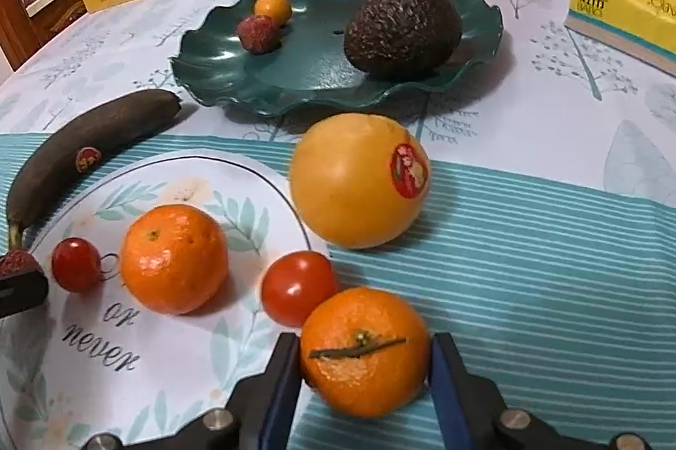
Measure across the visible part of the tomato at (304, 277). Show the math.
True size ~ 2.9 cm
Edges: (267, 313), (326, 257)
Size in the image = sqrt((326 - 267)**2 + (313 - 257)**2) = 81 px
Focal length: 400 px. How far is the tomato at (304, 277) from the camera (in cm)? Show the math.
Distance from the camera = focal length * true size / size in the image = 400 * 2.9 / 81 = 14.3 cm
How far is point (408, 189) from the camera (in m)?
0.140
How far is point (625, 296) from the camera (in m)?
0.142
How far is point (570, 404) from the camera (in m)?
0.120
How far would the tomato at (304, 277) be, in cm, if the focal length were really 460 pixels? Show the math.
Distance from the camera = focal length * true size / size in the image = 460 * 2.9 / 81 = 16.5 cm
